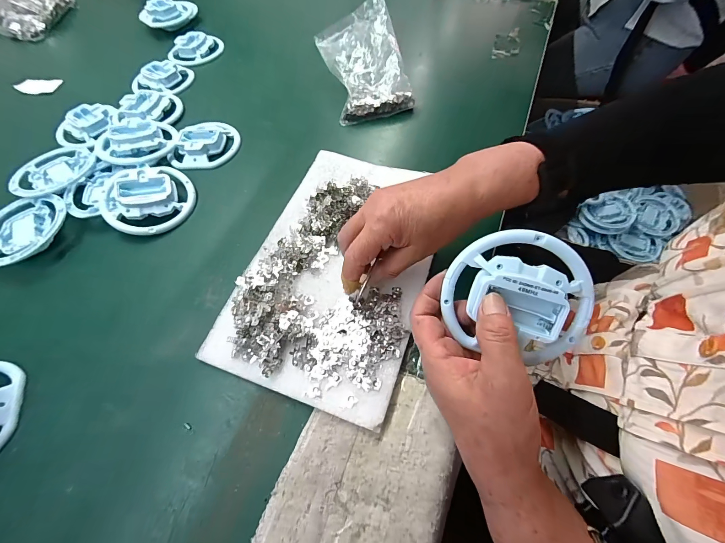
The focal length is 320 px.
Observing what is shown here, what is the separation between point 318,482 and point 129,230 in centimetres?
35.4

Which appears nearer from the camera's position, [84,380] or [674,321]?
[674,321]

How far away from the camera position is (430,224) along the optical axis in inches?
10.45

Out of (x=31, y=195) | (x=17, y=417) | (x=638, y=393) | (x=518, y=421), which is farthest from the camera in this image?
(x=31, y=195)

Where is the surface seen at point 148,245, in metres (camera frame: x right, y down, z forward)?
(-0.261, -0.031, 0.390)

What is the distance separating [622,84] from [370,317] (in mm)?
1060

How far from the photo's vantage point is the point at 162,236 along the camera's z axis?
1.297 ft

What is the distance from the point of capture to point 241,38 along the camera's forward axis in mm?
708

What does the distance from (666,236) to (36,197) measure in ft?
3.82

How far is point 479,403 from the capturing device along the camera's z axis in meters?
0.20

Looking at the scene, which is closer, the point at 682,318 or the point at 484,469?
the point at 484,469

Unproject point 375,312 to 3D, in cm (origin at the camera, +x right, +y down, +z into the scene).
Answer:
(1.3, 4.0, 31.6)

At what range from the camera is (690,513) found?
0.19 metres

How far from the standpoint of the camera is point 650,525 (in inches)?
8.35

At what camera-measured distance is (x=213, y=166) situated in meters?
0.46

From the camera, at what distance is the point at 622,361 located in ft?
0.96

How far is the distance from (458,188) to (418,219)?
4.4 cm

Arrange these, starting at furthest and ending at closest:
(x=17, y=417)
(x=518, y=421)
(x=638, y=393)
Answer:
(x=17, y=417) → (x=638, y=393) → (x=518, y=421)

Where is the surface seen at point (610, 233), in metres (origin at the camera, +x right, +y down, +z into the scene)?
(0.568, -0.086, 0.732)

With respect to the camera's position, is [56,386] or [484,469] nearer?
[484,469]

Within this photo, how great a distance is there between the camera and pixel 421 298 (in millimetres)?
253

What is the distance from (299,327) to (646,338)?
29.2 cm

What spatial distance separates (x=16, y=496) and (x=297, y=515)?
9.33 inches
